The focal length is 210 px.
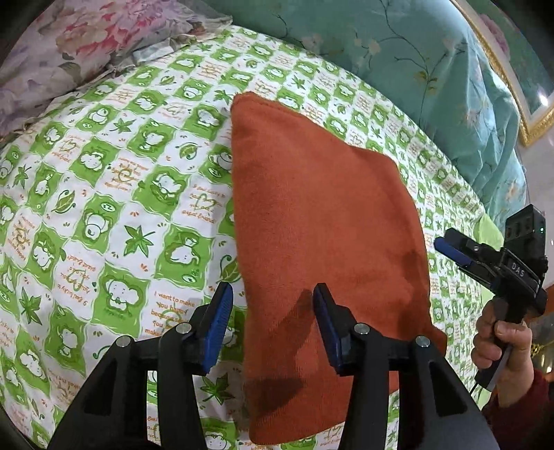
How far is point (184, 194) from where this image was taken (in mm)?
167

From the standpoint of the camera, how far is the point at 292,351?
0.370 ft

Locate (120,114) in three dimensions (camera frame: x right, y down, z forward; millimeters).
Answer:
(-161, -126, 158)

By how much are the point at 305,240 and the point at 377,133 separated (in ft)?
0.968

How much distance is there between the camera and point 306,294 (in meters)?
0.131

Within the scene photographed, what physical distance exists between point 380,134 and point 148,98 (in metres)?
0.363

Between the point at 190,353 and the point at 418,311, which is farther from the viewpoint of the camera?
the point at 418,311

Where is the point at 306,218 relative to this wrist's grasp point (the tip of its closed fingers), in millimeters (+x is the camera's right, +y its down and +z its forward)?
(25, -45, 24)

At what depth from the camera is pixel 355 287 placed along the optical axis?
0.524 feet

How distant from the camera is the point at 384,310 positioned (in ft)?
0.542

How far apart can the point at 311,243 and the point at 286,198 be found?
1.45 inches

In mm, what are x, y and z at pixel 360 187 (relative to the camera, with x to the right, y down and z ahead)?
(95, -49, 212)

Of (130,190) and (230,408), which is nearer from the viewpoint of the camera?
(230,408)

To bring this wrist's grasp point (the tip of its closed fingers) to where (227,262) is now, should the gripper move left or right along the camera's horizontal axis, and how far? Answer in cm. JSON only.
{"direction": "left", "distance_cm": 3.5}

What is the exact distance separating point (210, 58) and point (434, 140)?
1.662 feet

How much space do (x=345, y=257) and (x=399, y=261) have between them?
0.269 ft

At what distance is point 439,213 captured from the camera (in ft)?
1.230

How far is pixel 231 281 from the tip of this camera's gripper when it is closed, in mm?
42

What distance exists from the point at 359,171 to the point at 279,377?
0.710ft

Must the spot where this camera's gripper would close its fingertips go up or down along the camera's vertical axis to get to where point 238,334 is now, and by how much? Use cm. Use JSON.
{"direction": "down", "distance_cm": 4.0}

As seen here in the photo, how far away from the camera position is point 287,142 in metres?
0.181

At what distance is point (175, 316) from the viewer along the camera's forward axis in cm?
13.1

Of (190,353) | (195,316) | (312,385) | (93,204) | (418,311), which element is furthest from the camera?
(418,311)

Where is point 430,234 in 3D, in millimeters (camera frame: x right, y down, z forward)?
(322, 3, 351)

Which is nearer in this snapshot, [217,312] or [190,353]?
[190,353]

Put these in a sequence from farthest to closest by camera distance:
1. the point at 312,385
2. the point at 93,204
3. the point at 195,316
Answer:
the point at 93,204, the point at 312,385, the point at 195,316

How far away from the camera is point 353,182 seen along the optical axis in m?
0.209
